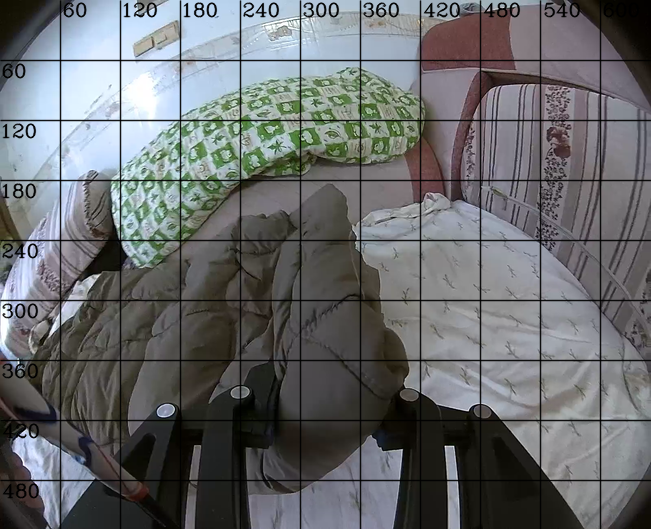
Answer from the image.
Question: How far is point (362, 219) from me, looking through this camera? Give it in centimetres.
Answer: 53.1

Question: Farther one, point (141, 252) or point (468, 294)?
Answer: point (141, 252)

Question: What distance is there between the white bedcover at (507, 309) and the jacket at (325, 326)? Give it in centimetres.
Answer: 32.6

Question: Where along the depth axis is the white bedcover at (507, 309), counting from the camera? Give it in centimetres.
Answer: 27.7

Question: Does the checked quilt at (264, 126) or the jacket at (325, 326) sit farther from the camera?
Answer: checked quilt

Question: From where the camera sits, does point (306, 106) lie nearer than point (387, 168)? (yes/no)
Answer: yes

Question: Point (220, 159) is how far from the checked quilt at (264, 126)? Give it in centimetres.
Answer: 9.7

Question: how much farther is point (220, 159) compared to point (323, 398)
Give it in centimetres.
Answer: 31.1

